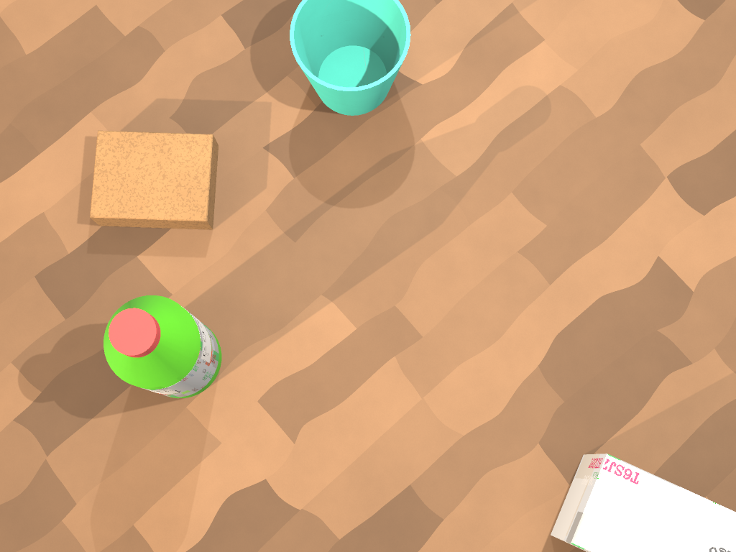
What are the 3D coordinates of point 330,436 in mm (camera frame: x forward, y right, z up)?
(767, -29, -124)

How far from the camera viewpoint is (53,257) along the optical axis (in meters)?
0.795

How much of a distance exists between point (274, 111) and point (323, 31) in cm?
7.8

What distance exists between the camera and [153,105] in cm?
81.8

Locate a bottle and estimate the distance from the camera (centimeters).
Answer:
(162,348), 64.2 centimeters

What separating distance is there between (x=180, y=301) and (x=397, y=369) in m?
0.181

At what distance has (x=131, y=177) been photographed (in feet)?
2.547

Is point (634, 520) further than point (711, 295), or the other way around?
point (711, 295)

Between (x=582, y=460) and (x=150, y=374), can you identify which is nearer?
(x=150, y=374)

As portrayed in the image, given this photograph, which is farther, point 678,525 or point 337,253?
point 337,253

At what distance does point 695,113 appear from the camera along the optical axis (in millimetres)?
814

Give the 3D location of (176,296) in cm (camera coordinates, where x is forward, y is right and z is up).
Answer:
(78.9, -15.3, -1.6)

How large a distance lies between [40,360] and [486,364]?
0.351 m

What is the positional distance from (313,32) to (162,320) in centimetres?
27.0

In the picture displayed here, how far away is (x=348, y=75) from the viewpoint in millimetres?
818

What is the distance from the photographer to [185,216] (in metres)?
0.770

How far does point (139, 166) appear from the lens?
77.8 centimetres

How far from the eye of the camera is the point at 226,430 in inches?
30.27
